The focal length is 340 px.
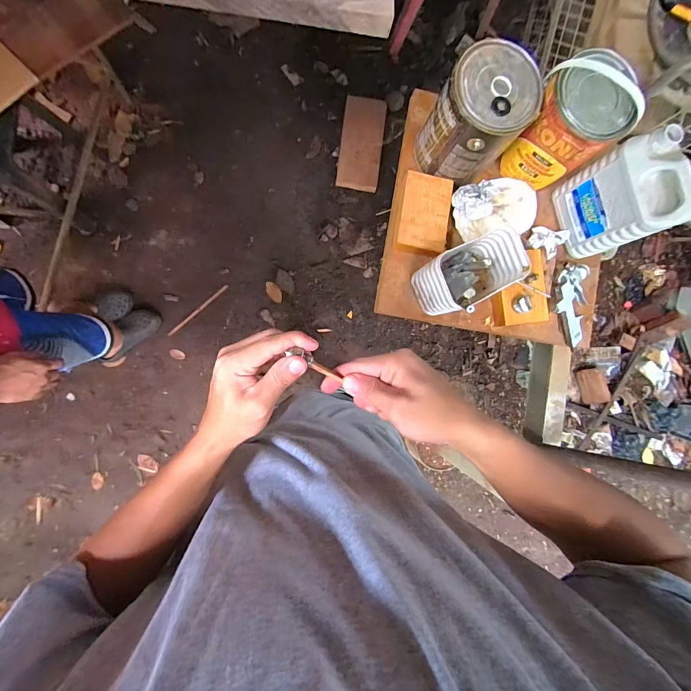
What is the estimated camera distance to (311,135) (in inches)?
61.56

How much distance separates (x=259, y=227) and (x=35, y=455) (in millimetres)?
1260

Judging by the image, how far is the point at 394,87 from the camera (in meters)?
1.634

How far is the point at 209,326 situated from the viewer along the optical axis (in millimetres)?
1463

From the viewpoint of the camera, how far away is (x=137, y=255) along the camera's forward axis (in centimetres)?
140.9

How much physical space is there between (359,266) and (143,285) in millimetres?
913

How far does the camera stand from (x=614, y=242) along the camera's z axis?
696mm

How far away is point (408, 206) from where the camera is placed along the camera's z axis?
0.723 m

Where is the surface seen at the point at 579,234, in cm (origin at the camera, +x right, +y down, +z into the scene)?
(52.0, -24.7, 75.5)

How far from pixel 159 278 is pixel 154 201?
1.105 ft

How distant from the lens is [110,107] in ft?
4.523

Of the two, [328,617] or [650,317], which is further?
[650,317]

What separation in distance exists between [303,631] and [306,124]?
1.820 m

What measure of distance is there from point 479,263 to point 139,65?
5.795ft

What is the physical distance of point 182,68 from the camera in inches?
59.35

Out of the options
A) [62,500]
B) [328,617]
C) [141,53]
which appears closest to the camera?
[328,617]

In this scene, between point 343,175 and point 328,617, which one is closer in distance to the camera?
point 328,617

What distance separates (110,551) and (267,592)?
0.589ft

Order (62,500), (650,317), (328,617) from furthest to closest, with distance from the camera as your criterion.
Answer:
(650,317), (62,500), (328,617)

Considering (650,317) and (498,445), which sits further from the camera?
(650,317)

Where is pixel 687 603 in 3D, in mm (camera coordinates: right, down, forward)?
(229, 173, 227)

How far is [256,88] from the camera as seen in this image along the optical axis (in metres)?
1.534

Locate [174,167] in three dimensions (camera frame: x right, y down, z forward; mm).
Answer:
(-741, -772, 1469)
